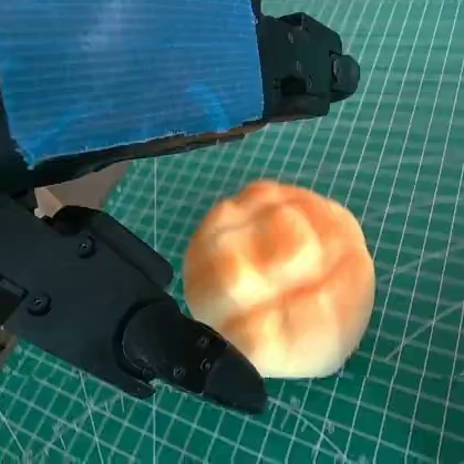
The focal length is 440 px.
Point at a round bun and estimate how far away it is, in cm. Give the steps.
Pixel: (281, 278)
Edges: (209, 210), (360, 339)
Apparent size = sqrt((360 - 209)**2 + (339 - 210)**2) = 199 px
Real size ~ 7.2 cm
Distance from the camera = focal length * real size / apparent size = 440 * 7.2 / 199 = 15.9 cm
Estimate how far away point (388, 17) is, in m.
0.27
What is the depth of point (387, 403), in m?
0.16
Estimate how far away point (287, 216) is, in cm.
15.6
